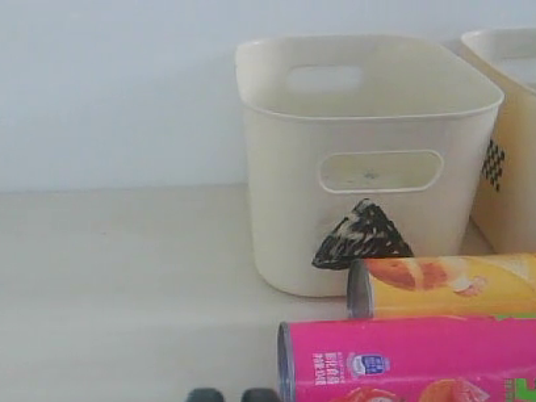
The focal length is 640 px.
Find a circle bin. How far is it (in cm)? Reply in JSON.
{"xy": [367, 128], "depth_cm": 40.4}
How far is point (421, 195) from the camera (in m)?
0.44
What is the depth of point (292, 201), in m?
0.45
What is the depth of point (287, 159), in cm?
42.7
